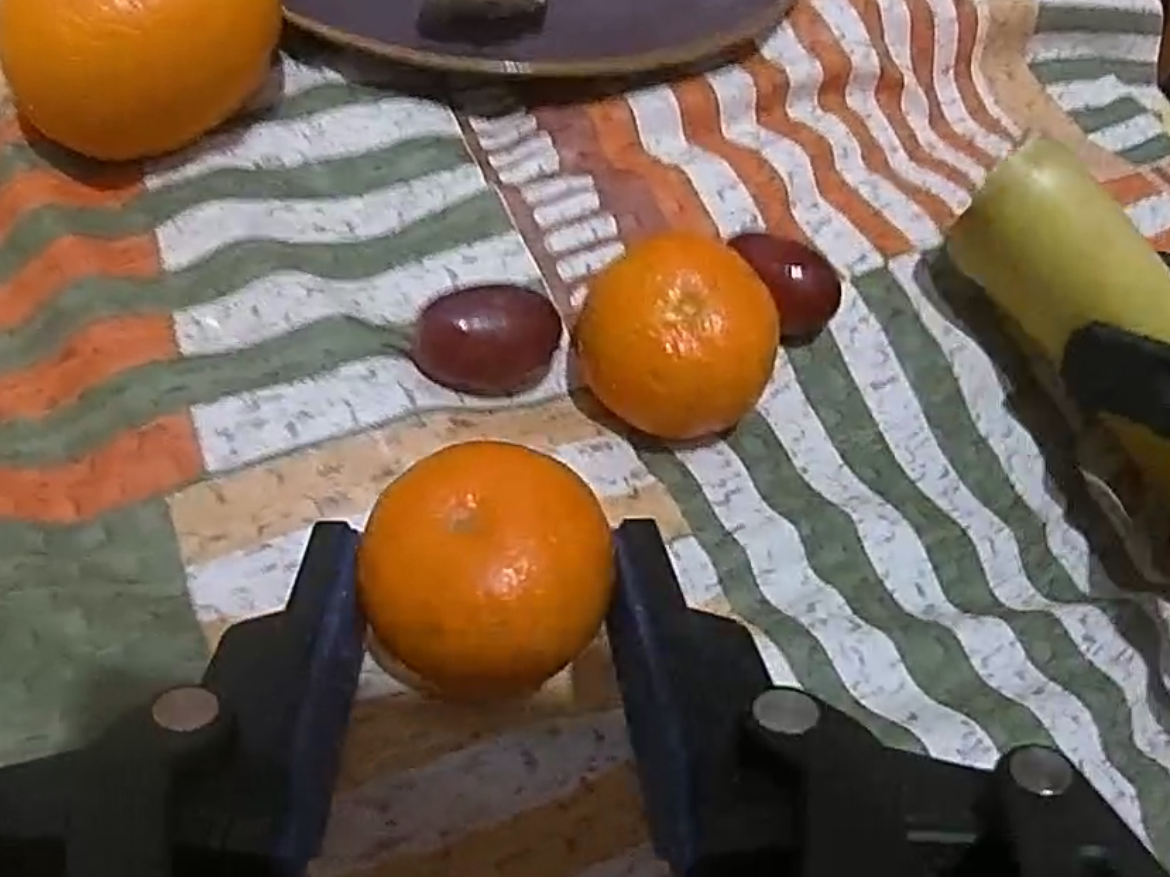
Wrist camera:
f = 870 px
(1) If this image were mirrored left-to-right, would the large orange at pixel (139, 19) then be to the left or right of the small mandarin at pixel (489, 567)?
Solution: right
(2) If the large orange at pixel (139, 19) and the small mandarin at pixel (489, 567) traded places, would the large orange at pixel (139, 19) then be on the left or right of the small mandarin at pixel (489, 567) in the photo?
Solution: right
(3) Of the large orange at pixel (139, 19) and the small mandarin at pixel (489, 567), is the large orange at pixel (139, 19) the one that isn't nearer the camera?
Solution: yes
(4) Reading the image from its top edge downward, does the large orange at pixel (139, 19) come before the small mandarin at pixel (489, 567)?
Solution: yes
